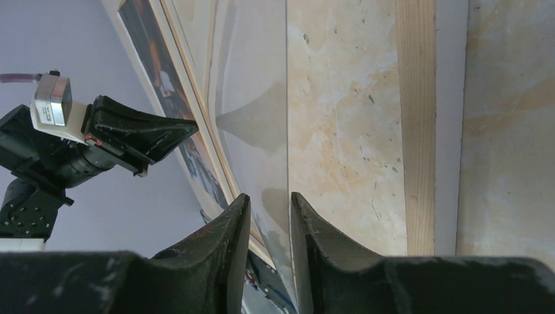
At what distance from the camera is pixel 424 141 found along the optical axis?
126 millimetres

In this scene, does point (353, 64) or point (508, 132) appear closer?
point (508, 132)

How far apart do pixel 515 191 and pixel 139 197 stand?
0.896m

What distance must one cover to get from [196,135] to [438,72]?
0.446 metres

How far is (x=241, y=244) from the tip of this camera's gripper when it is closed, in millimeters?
47

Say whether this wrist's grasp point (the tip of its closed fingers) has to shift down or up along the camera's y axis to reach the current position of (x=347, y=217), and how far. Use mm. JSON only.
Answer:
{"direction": "down", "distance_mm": 25}

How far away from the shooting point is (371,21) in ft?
0.432

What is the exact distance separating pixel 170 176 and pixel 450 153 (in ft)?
2.827

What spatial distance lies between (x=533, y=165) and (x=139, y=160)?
0.395 metres

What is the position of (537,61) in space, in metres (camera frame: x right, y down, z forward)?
(0.083, -0.031, 0.090)

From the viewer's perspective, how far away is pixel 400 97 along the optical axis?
137 mm

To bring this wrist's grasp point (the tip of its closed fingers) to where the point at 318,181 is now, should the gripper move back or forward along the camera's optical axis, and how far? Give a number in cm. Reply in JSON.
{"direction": "forward", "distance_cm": 8.6}

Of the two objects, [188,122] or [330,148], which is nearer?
[330,148]

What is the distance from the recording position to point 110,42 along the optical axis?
785 millimetres

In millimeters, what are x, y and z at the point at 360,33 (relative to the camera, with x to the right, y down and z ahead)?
(41, -62, 140)

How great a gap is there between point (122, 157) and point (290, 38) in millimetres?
285

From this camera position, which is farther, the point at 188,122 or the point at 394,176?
the point at 188,122

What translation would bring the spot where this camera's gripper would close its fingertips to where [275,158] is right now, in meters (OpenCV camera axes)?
(0.001, -0.021, 0.133)

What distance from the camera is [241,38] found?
23.4cm

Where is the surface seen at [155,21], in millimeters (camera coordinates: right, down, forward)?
(-176, -197, 403)

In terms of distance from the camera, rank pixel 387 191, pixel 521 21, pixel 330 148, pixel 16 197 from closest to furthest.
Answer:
pixel 521 21 < pixel 387 191 < pixel 330 148 < pixel 16 197

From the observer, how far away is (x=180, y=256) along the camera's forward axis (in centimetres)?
7.0

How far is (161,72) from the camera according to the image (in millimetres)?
502

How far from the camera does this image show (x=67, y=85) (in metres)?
0.311

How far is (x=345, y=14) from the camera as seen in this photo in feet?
0.466

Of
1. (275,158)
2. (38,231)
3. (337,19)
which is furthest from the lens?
(38,231)

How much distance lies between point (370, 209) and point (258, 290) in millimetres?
527
